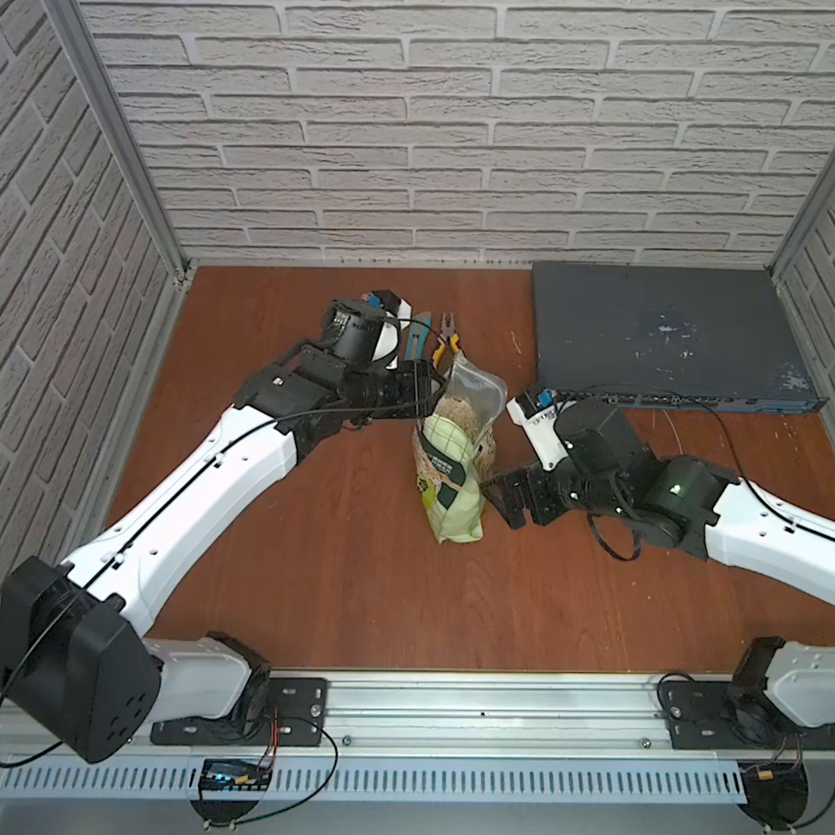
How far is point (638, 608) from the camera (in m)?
0.839
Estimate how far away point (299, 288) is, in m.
1.242
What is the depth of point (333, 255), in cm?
126.6
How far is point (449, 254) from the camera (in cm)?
125.6
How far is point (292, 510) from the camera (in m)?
0.920
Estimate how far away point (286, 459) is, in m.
0.534
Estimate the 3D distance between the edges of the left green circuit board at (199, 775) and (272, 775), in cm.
8.9
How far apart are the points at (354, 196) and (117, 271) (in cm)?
42.3
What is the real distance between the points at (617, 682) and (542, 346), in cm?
49.7
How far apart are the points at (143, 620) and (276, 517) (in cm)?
49.0
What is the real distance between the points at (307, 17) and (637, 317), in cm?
71.2
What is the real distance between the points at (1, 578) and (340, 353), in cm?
57.1
